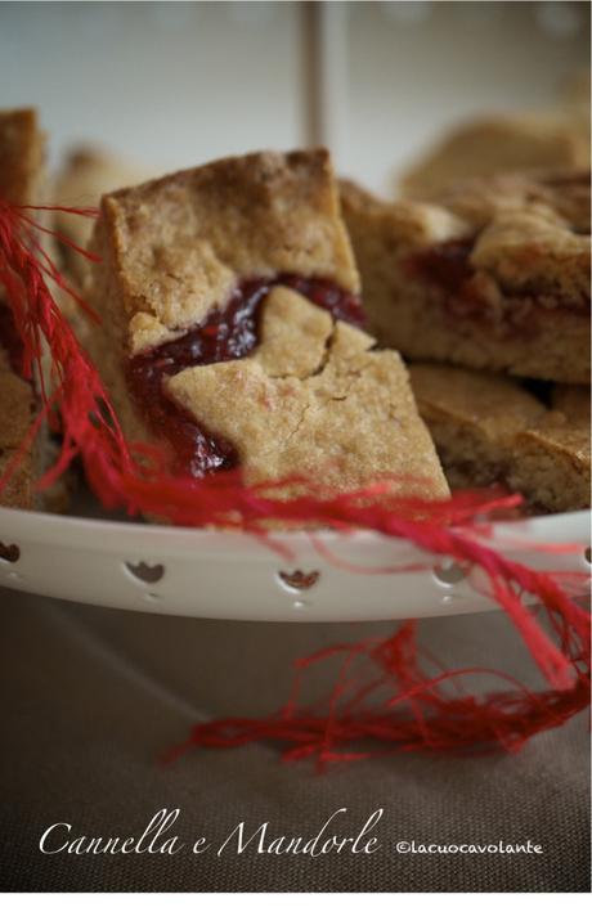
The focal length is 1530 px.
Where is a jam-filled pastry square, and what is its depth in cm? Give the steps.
Pixel: (250, 331)
Edge pixels: (137, 187), (422, 495)
Size in the image = sqrt((422 - 137)^2 + (495 - 187)^2) = 420 px
Physical size ≈ 6.6 cm
Distance = focal length * physical size / size in the image = 1530 * 6.6 / 420 = 24.0 cm
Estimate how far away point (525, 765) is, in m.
0.230
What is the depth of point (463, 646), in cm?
25.5
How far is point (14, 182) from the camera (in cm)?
26.8
